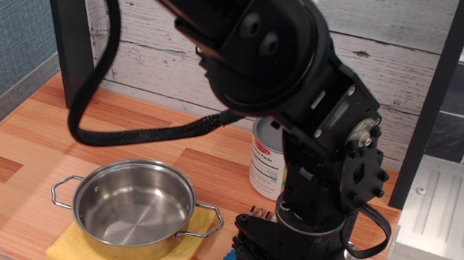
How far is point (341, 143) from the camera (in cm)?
25.3
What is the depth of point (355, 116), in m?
0.246
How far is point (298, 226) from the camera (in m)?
0.303
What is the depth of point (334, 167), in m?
0.287
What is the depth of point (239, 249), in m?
0.369
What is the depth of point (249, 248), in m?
0.369
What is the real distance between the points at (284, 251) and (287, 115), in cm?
12.7
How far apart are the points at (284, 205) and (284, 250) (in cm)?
3.4
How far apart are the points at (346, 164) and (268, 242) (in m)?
0.107
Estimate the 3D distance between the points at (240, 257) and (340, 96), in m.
0.160
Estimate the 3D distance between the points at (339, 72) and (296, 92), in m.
0.045
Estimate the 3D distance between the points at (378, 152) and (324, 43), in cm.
9.4
